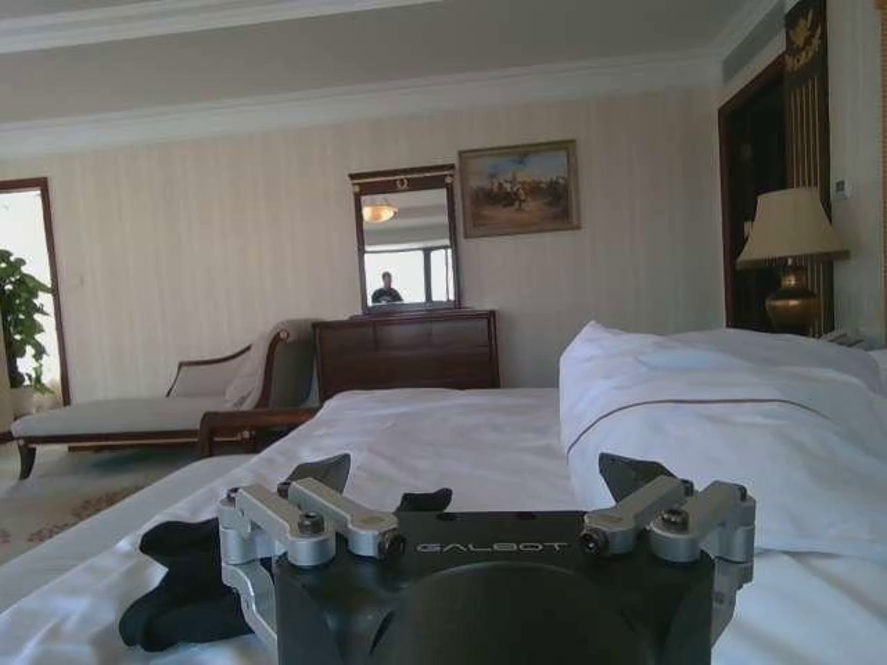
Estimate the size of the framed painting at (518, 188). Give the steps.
True size ≈ 77.8 cm
Edge pixels: (462, 193), (577, 184)
Size in the image = √((577 - 462)² + (193 - 184)²) = 115 px
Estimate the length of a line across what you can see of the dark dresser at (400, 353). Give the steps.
True size ≈ 112.1 cm
Edge pixels: (316, 360), (494, 346)
Size in the image = √((494 - 316)² + (360 - 346)²) = 179 px
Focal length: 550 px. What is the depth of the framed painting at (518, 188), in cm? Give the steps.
Distance = focal length · true size / size in the image = 550 · 77.8 / 115 = 372.1 cm
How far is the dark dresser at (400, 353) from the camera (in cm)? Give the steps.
Distance = focal length · true size / size in the image = 550 · 112.1 / 179 = 344.4 cm
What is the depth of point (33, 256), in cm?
421.5
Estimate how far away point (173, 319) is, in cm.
399.6
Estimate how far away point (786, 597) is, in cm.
36.8
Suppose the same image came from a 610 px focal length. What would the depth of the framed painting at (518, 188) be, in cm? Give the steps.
Distance = focal length · true size / size in the image = 610 · 77.8 / 115 = 412.7 cm
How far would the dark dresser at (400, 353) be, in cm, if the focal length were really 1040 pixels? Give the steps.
Distance = focal length · true size / size in the image = 1040 · 112.1 / 179 = 651.3 cm
